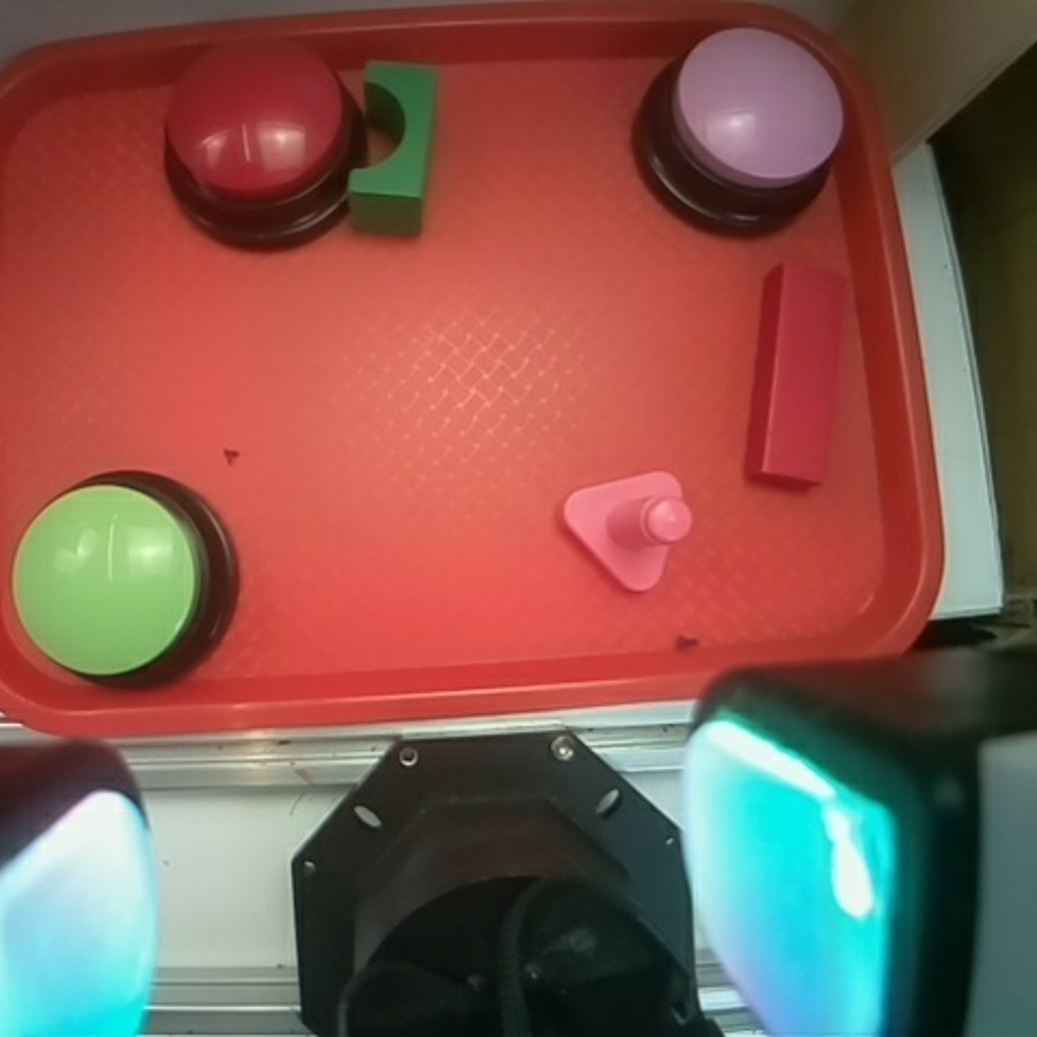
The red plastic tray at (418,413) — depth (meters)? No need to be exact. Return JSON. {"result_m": 0.30}
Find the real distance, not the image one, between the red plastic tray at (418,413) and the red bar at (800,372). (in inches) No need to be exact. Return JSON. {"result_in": 6}
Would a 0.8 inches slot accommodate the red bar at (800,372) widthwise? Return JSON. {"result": false}
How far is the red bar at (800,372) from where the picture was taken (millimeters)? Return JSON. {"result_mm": 287}
